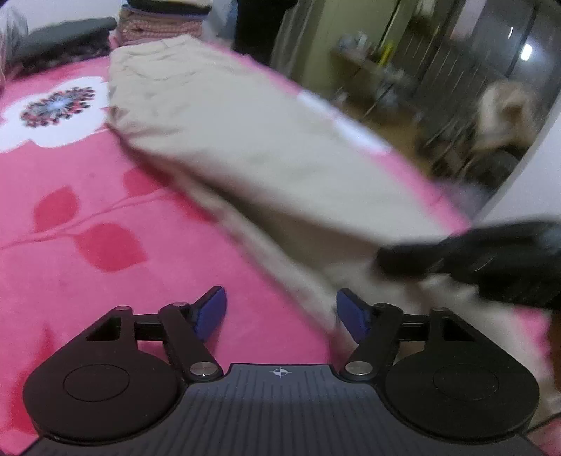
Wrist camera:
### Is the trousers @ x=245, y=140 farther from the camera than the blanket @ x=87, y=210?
Yes

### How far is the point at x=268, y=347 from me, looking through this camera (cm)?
14.1

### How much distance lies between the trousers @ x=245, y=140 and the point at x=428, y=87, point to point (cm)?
289.0

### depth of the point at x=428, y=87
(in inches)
85.3

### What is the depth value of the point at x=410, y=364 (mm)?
61

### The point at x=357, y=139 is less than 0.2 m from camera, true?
No

